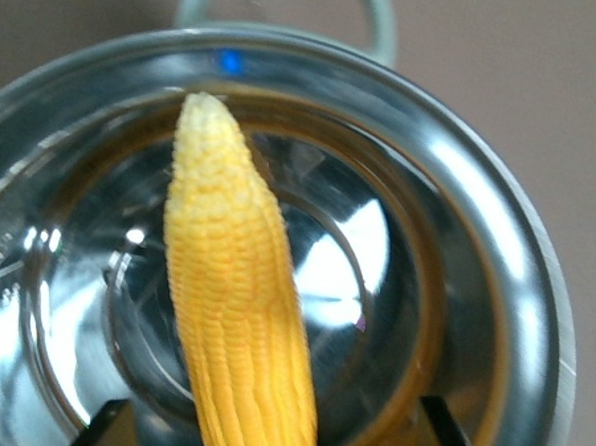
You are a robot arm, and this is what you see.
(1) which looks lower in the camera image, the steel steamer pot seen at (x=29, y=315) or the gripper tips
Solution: The gripper tips.
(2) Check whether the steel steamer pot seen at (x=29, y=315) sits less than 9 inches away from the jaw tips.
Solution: Yes.
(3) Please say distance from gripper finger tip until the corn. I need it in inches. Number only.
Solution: 1.1
